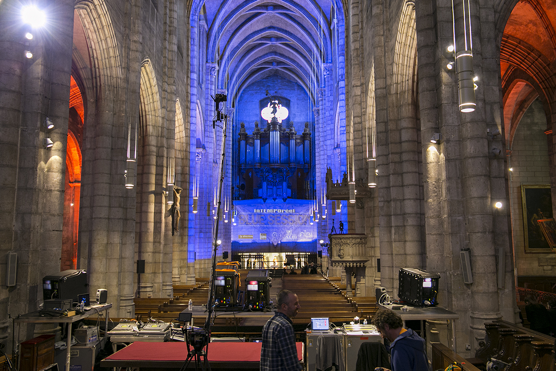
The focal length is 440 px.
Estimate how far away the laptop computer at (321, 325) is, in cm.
722.3
